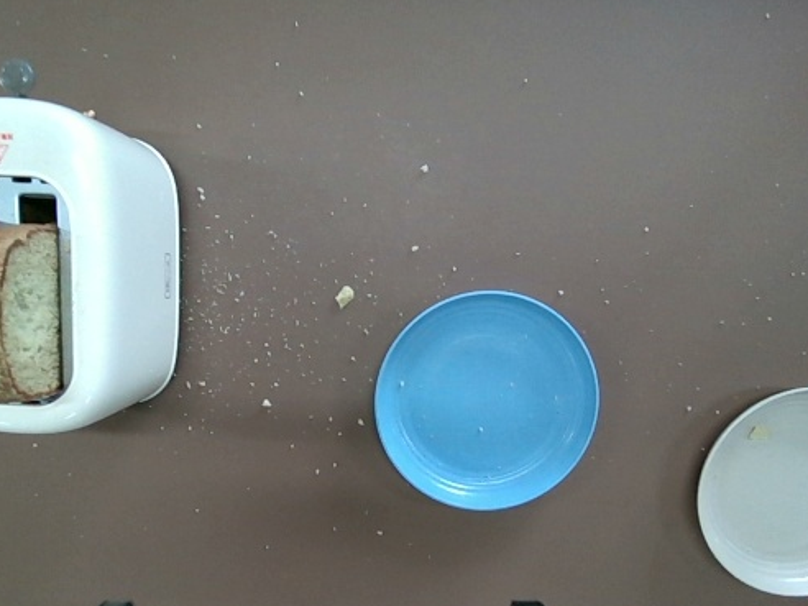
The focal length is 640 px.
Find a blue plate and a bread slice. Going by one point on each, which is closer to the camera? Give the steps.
Blue plate: pixel (485, 393), depth ≈ 58.0 cm
Bread slice: pixel (15, 261), depth ≈ 36.7 cm
Compare the depths: 36.7 < 58.0
Answer: bread slice
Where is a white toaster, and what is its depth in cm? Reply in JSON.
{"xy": [10, 158], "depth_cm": 40.5}
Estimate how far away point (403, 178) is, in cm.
55.8
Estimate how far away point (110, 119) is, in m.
0.555
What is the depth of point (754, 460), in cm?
58.0
